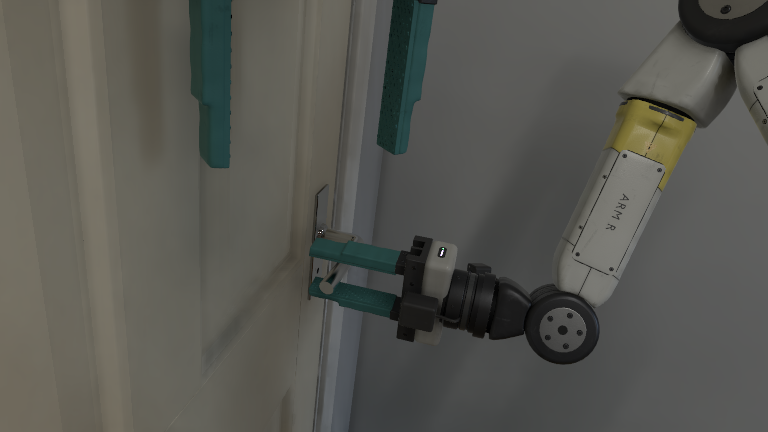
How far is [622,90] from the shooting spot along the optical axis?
0.577 metres

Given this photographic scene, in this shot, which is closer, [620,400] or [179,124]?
[179,124]

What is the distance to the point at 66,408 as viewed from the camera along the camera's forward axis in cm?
32.9

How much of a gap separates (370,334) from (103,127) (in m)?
0.944

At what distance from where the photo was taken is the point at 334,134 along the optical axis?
722 mm

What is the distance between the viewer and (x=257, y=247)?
0.559 metres

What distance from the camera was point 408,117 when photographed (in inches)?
14.95

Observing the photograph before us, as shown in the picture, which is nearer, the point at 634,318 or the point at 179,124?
the point at 179,124

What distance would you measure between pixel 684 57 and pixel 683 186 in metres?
0.459

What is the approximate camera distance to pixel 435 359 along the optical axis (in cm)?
118.0

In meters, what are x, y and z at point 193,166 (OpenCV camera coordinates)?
(-0.132, -0.034, 0.402)

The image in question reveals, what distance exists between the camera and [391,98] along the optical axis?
0.380 m

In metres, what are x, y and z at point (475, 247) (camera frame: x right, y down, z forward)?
(0.168, 0.058, 1.066)

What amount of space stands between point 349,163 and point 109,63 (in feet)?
1.591

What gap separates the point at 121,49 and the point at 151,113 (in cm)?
4.6

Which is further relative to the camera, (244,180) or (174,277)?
(244,180)

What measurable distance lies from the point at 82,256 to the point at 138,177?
54mm

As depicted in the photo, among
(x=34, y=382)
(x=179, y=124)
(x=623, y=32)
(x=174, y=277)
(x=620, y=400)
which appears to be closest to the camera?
(x=34, y=382)

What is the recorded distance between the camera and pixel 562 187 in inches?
38.82

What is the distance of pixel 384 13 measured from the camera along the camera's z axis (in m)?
0.838

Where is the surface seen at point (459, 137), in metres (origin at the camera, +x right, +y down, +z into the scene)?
(0.130, -0.135, 0.996)

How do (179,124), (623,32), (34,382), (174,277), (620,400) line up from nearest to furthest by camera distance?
1. (34,382)
2. (179,124)
3. (174,277)
4. (623,32)
5. (620,400)

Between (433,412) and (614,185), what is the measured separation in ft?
2.673
